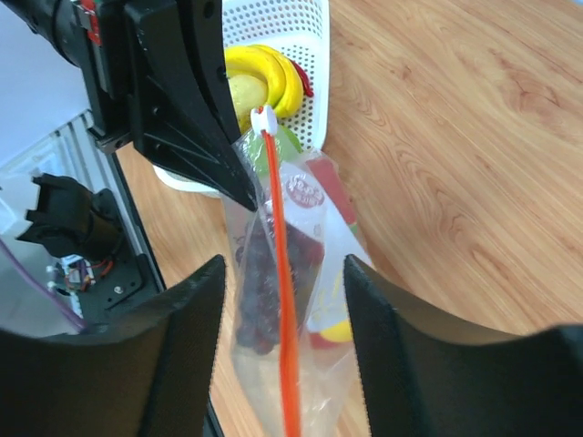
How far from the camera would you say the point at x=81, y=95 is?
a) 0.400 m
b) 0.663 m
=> b
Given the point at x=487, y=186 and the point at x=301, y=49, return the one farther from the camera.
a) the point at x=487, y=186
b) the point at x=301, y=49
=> b
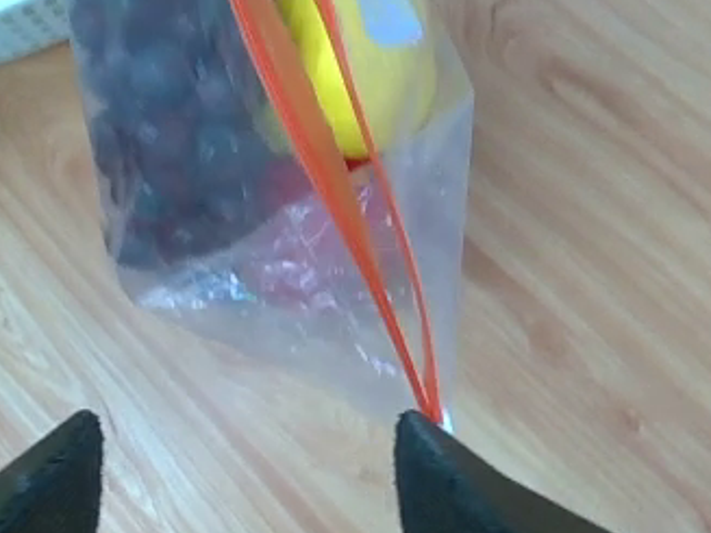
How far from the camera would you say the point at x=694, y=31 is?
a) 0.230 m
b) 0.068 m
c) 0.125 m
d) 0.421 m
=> d
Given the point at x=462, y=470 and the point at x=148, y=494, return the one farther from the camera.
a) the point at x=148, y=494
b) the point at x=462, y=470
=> a
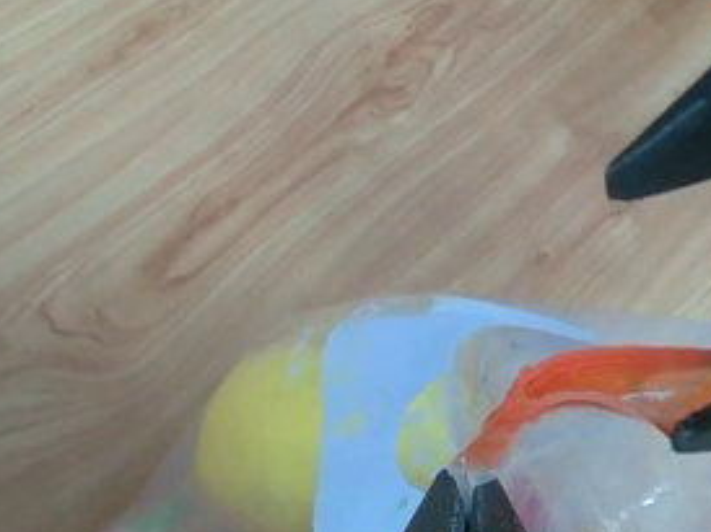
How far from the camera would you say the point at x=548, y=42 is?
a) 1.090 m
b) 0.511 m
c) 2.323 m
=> b
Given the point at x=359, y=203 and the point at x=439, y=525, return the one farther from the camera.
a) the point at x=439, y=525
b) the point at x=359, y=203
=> b
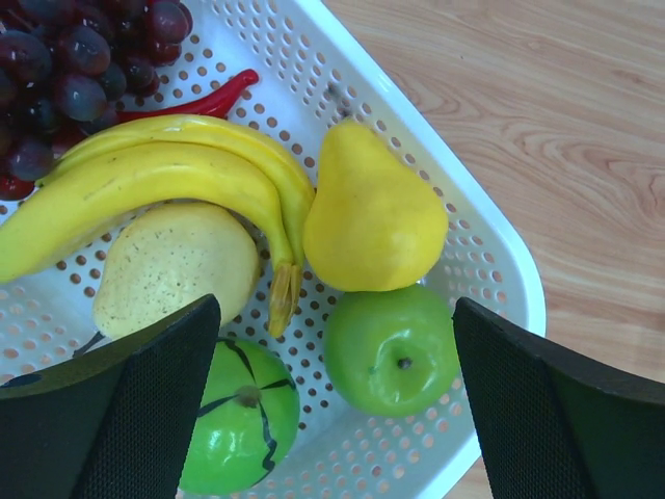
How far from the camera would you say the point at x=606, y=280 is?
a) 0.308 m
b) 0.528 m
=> a
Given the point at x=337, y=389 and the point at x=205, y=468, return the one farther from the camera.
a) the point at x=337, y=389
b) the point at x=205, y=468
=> a
